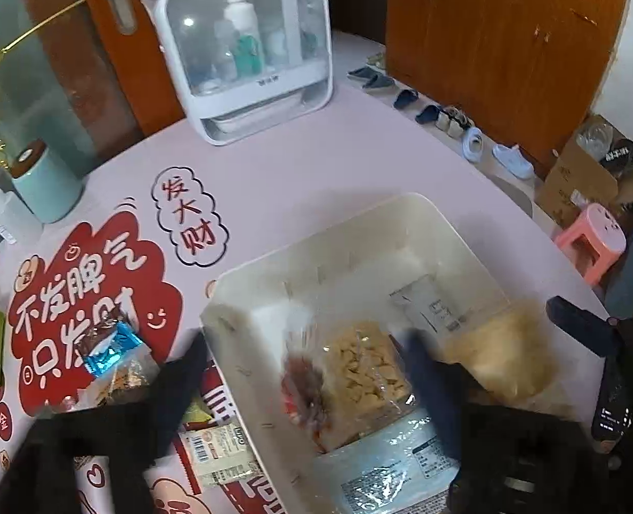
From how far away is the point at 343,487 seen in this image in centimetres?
20.9

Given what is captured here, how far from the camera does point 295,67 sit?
0.43 metres

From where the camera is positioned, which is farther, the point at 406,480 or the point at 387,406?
the point at 387,406

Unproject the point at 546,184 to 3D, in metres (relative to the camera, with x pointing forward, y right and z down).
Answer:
(1.225, 1.141, -0.349)

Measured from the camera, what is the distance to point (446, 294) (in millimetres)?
325

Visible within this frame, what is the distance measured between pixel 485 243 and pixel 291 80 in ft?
1.23

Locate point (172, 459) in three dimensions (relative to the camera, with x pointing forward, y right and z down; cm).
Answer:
(25.5, -14.8, 21.4)

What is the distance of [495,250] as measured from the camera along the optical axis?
36.9 cm

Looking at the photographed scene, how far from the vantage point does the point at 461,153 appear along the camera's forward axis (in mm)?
1544

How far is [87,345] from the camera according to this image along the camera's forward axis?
0.31 m

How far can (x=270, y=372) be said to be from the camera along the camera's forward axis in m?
0.30

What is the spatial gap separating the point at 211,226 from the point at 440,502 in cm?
40.9

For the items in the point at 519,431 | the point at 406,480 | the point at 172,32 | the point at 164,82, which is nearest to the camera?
the point at 519,431

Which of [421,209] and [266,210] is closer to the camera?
[421,209]

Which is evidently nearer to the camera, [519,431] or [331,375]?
[519,431]

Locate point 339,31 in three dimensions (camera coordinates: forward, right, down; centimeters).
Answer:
(260.7, 26.4, -228.9)

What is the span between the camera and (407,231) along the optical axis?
0.35m

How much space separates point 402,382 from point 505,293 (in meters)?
0.19

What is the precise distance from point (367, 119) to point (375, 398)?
0.45 metres

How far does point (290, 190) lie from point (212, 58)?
236 millimetres

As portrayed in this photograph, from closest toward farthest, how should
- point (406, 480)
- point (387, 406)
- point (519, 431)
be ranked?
1. point (519, 431)
2. point (406, 480)
3. point (387, 406)

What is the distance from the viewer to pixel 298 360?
301 mm

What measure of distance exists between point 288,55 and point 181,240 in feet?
1.06
